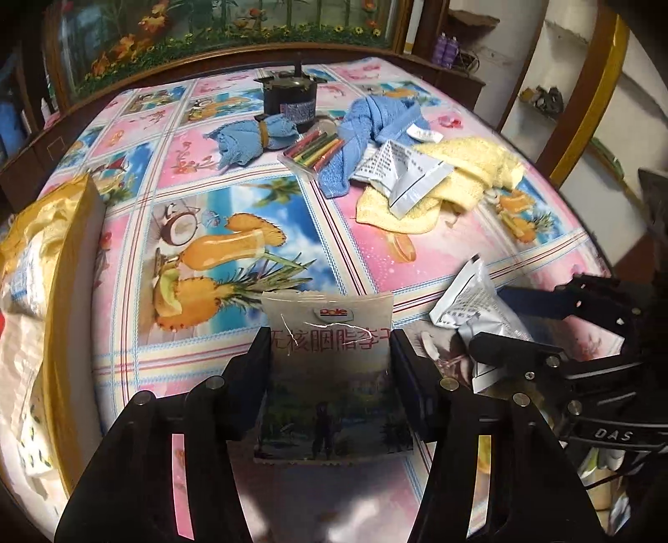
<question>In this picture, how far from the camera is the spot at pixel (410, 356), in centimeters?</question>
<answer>9.1 centimeters</answer>
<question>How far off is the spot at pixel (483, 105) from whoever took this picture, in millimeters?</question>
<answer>1207 millimeters</answer>
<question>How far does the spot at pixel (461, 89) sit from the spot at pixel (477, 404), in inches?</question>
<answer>68.5 inches</answer>
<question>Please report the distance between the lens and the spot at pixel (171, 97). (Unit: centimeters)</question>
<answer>33.7 centimeters</answer>
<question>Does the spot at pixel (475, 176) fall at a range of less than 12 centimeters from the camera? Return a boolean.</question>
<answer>false</answer>
